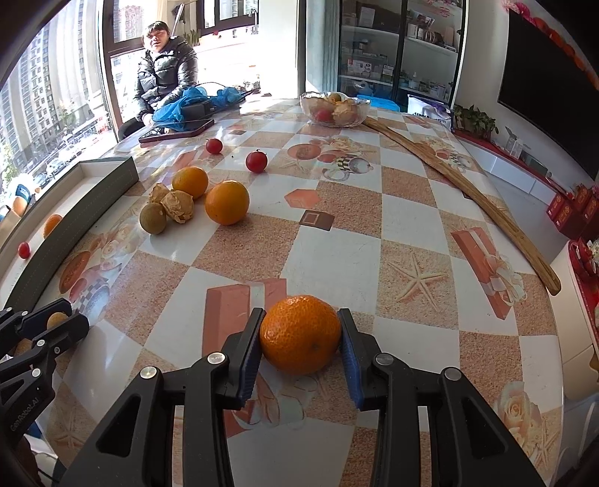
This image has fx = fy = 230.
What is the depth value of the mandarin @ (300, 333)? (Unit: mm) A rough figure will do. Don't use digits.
Ninety-one millimetres
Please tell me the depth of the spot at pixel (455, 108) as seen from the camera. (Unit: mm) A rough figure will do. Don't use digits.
One thousand two hundred ninety-one millimetres
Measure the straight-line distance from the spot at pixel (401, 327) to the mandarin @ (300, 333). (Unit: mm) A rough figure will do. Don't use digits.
Sixty-eight millimetres
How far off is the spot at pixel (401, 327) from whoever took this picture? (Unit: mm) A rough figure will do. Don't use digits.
One hundred twenty-three millimetres
